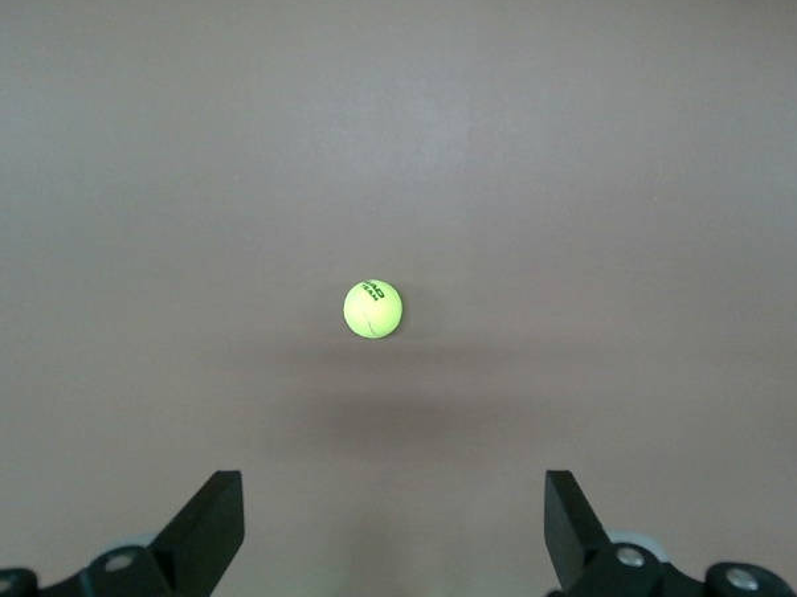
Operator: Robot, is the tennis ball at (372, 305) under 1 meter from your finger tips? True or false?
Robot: True.
